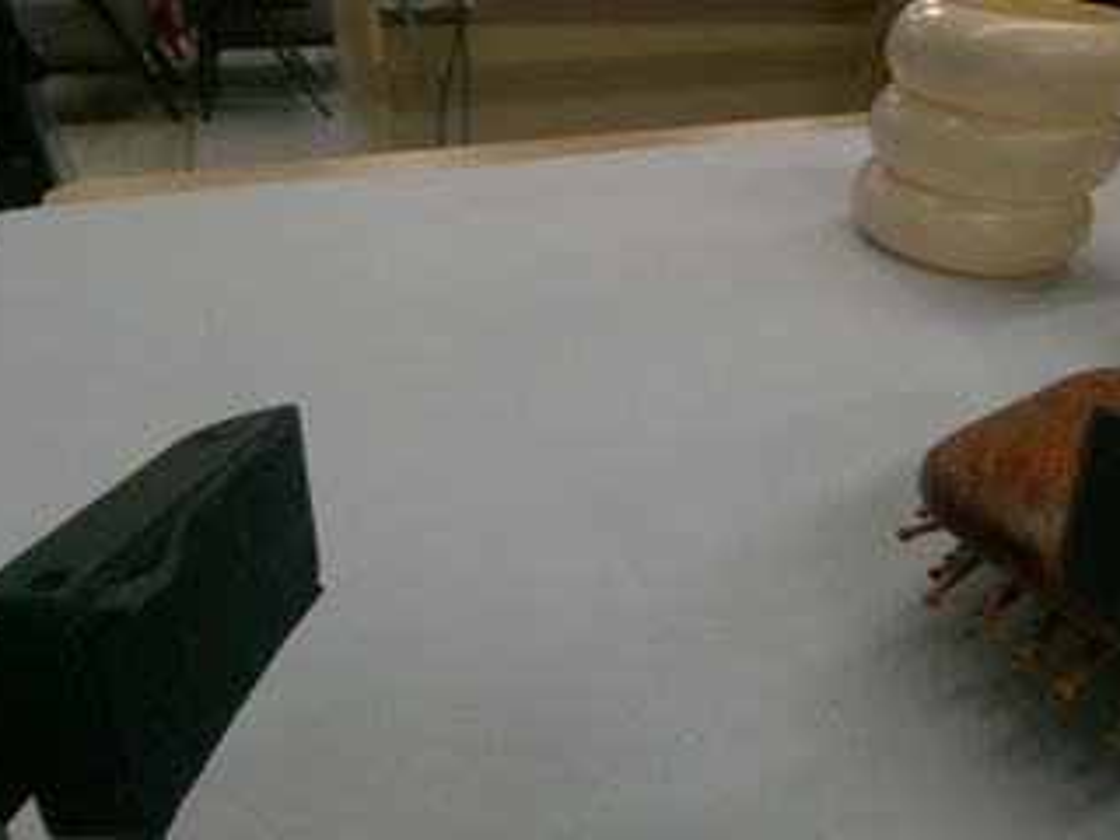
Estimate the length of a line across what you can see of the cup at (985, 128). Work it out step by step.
Real size ≈ 9.7 cm
Edge pixels: (875, 102), (1117, 160)
Size in the image = √((1117 - 875)² + (160 - 102)²) = 249 px
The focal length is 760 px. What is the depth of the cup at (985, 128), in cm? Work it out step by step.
Distance = focal length × real size / size in the image = 760 × 9.7 / 249 = 29.6 cm
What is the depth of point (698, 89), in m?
1.651
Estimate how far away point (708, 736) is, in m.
0.147
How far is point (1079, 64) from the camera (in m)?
0.272
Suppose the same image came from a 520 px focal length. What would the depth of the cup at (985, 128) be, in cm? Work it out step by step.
Distance = focal length × real size / size in the image = 520 × 9.7 / 249 = 20.3 cm
